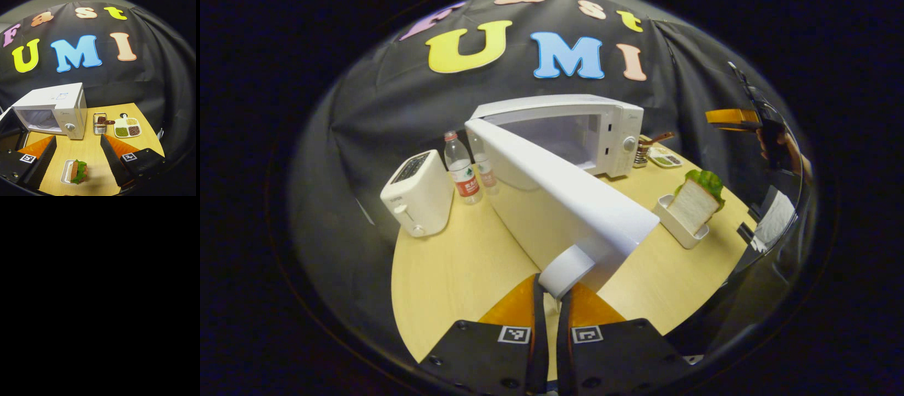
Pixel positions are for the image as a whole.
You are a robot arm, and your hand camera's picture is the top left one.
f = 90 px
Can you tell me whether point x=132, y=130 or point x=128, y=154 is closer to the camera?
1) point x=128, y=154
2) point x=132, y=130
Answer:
1) point x=128, y=154
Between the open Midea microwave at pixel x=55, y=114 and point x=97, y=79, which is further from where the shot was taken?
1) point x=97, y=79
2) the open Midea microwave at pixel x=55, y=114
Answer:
1) point x=97, y=79
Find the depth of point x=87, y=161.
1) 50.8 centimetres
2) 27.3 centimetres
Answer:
2) 27.3 centimetres
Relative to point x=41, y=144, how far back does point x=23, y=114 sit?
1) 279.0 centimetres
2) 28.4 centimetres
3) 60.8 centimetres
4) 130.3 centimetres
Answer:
2) 28.4 centimetres
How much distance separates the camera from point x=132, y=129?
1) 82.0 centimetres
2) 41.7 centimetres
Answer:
2) 41.7 centimetres
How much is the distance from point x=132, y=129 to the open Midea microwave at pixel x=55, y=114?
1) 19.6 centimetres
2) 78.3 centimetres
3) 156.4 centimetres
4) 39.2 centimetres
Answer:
4) 39.2 centimetres
